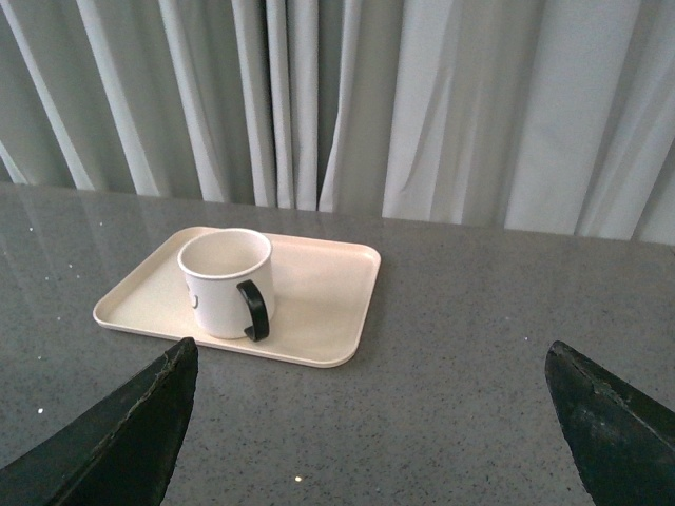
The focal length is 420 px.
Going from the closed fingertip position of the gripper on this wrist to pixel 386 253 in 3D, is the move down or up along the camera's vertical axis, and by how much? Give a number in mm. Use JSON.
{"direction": "up", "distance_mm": 29}

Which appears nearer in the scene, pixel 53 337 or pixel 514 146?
pixel 53 337

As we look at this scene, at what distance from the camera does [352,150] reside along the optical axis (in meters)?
0.657

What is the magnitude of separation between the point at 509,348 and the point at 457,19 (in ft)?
1.243

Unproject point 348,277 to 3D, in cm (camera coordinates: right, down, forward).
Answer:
(1.4, 2.6, 55.0)

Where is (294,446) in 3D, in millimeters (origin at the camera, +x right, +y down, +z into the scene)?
(-35, 154, 342)

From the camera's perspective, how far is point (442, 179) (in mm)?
625

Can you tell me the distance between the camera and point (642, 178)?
55.1 centimetres

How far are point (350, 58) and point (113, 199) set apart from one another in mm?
521

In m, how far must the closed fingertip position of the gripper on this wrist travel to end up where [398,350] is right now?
0.349

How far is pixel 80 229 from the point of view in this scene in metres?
0.674

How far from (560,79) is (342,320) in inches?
15.79

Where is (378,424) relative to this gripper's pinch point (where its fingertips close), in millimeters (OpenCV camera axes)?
(27, 120, 259)

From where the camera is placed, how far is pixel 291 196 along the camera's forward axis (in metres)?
0.731

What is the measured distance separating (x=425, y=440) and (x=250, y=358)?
18.8 centimetres

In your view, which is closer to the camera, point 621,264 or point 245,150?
point 621,264

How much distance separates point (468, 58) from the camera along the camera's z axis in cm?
52.0

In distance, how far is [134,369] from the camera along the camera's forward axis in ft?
1.363

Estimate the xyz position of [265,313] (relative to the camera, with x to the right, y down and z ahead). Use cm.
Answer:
(-7.0, 5.3, 40.3)

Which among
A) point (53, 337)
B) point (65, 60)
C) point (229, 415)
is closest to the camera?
point (229, 415)

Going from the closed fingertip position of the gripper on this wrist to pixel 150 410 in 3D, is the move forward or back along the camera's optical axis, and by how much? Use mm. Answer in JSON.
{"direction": "back", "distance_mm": 24}

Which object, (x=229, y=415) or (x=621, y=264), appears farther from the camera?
(x=621, y=264)

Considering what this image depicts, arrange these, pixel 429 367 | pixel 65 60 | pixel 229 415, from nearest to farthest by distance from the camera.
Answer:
pixel 229 415 → pixel 429 367 → pixel 65 60

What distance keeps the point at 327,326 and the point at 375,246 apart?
7.60 inches

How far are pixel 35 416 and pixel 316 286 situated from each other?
12.24 inches

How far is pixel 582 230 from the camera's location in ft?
2.063

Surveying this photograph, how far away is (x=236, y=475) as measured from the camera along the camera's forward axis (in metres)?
0.320
